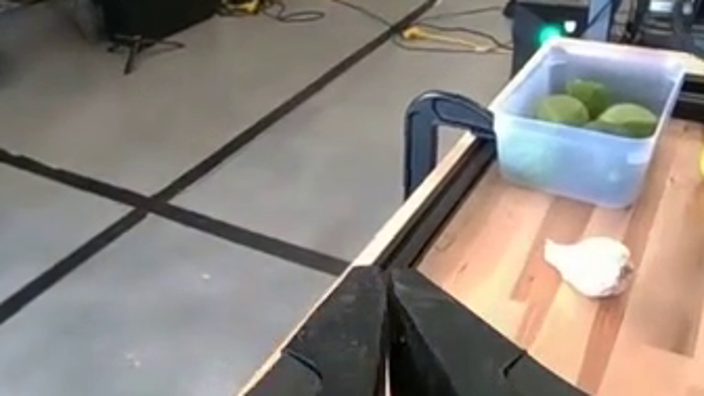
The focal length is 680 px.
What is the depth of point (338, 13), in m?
3.73
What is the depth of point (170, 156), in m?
2.49
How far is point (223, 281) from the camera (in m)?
1.84
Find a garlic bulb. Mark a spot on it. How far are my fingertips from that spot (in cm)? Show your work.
Where the fingertips would meet: at (390, 303), depth ≈ 11.0 cm
Garlic bulb: at (589, 262), depth ≈ 44.7 cm
Forward = object depth − fingertip depth = 44.7 − 11.0 = 33.7 cm
Right of the fingertips ≈ 16.3 cm
Down from the fingertips ≈ 3.3 cm
Total distance = √(forward² + right² + down²) = √(33.7² + 16.3² + 3.3²) = 37.6 cm
